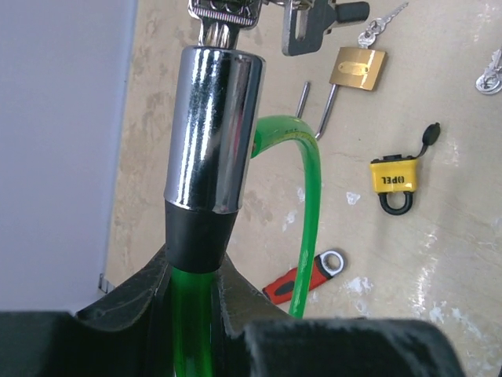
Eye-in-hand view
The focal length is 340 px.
A string stretched from the lock at (359, 62) to the little yellow padlock at (392, 169) would measure 13.6 cm.
The estimated width of the lock at (359, 62) is 5.5 cm.
The distance from the camera to the lock at (359, 62) is 39.9 cm.
